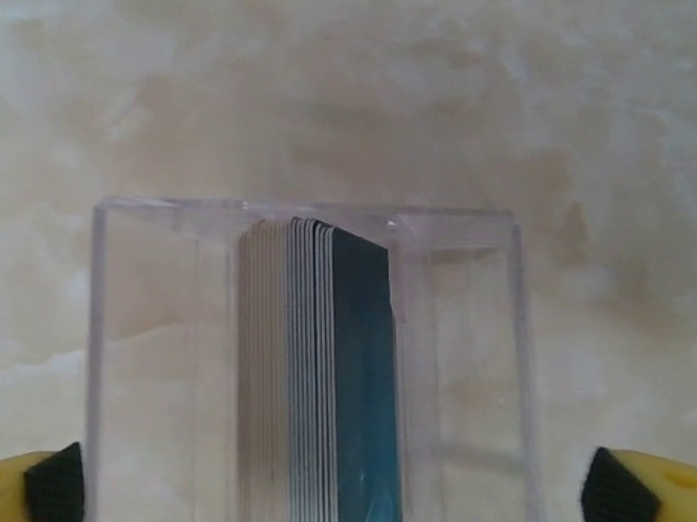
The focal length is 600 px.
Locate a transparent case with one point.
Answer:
[146, 386]

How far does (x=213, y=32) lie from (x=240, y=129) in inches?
1.43

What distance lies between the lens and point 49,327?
0.601 ft

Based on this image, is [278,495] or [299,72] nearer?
[278,495]

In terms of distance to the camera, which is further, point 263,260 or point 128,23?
point 128,23

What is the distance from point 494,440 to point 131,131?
154mm

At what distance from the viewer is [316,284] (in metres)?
0.124

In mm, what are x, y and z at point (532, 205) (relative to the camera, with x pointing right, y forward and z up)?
(61, 202, 19)

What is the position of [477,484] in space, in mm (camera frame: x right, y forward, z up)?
(40, 187, -69)

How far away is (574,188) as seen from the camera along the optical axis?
20.4 cm

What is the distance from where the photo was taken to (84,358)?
0.600 feet

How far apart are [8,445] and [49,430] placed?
0.013 metres

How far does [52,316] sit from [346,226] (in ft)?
0.320

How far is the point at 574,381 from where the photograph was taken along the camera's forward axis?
194 millimetres

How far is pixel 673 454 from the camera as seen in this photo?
19.3 cm

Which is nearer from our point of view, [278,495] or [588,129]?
[278,495]

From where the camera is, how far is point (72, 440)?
0.587ft

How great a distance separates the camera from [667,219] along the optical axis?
205 millimetres
